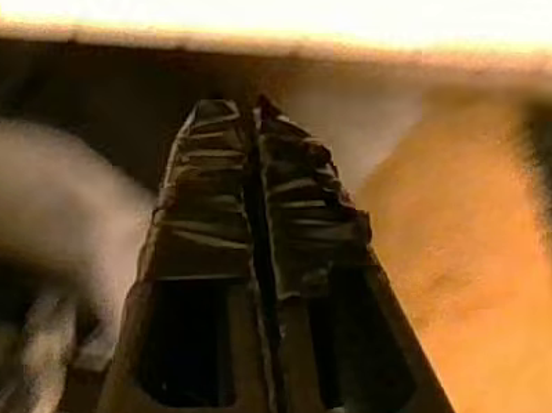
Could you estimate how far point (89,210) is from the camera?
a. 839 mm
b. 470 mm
b. 470 mm

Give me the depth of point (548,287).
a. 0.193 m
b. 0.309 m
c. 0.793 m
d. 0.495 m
c. 0.793 m

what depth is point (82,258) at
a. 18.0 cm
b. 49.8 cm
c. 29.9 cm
b. 49.8 cm

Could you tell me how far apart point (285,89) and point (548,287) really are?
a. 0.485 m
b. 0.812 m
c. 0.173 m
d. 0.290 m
d. 0.290 m

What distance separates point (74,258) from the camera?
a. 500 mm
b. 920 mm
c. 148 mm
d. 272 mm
a. 500 mm

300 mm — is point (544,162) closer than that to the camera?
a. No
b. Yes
a. No

